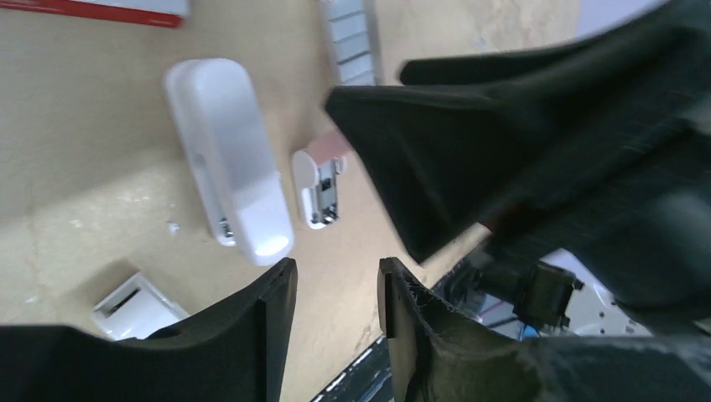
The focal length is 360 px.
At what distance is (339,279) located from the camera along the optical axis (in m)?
0.321

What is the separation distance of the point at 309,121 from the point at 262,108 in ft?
0.126

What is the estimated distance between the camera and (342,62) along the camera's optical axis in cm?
24.4

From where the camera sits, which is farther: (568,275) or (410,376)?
(568,275)

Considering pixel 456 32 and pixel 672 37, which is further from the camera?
pixel 456 32

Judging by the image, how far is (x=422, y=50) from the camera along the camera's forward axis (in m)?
0.316

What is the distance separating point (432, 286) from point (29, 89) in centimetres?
42.6

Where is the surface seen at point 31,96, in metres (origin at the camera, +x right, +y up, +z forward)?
(-0.130, 0.042, 0.141)

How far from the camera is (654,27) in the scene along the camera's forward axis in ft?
0.232

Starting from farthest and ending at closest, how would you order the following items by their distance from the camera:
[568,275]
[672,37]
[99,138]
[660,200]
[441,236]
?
[568,275], [99,138], [441,236], [660,200], [672,37]

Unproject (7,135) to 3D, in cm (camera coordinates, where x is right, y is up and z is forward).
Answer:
(-13.8, 2.7, 13.9)

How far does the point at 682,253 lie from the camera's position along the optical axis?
0.099 m

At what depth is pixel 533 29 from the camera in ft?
1.571

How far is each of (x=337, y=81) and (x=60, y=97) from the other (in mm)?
157

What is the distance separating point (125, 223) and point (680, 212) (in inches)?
8.68

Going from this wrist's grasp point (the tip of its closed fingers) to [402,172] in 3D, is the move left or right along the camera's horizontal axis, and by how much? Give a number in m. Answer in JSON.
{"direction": "right", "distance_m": 0.024}

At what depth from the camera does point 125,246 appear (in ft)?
0.596

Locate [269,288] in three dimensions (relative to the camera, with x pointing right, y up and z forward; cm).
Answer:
(-2.6, -2.4, 10.4)

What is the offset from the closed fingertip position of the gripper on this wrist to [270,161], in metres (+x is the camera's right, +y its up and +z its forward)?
(-0.038, 0.047, 0.033)

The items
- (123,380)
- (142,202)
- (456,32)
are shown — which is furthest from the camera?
(456,32)

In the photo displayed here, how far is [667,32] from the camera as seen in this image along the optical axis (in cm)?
6.9

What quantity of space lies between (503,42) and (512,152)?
38.5 centimetres

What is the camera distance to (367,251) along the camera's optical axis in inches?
13.44

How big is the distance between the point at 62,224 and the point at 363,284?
244mm

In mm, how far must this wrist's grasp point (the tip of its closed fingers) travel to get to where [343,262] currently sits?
172

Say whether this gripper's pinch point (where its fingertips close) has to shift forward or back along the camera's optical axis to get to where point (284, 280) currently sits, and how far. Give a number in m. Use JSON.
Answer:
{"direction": "back", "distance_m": 0.036}

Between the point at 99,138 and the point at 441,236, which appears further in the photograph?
the point at 99,138
